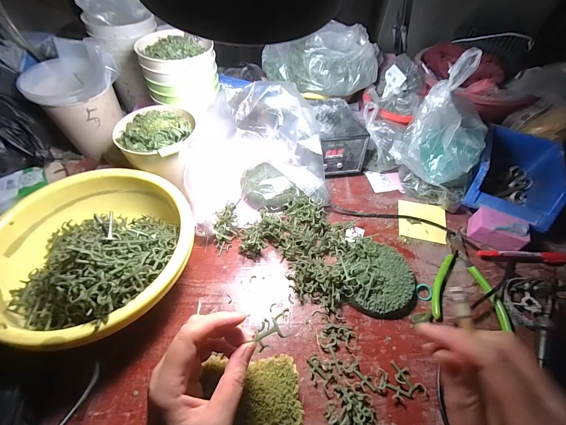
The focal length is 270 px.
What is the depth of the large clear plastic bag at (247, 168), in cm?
43.3
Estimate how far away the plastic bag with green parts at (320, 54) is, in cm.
52.8
